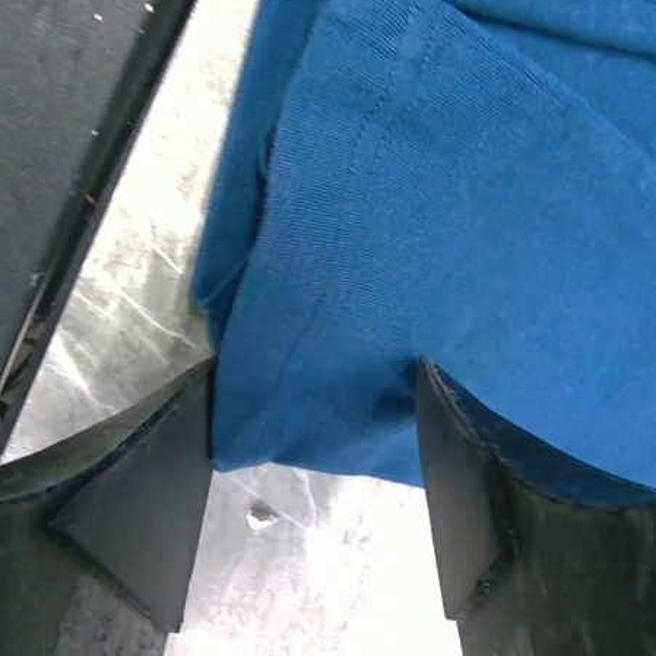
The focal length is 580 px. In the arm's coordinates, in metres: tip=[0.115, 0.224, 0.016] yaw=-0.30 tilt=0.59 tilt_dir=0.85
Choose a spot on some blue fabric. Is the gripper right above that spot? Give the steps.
Blue fabric: pixel (509, 170)
Where the gripper would land: (316, 373)
Gap right in the image ≈ 0.052 m
Gap up in the image ≈ 0.049 m
Image right, in the arm's axes = (cos(yaw), sin(yaw)) = (cos(-0.30), sin(-0.30)) = (0.955, -0.296)
Image up, in the arm's axes = (-sin(yaw), cos(yaw)) = (0.296, 0.955)
Move = gap right * image right + gap up * image up = 0.052 * (0.955, -0.296) + 0.049 * (0.296, 0.955) = (0.064, 0.031) m
New position = tip + move = (0.115, 0.224) + (0.064, 0.031) = (0.179, 0.255) m
Distance to move = sqrt(0.064^2 + 0.031^2) = 0.071 m
Lined up (within 0.02 m)? 0.071 >= 0.02, so no
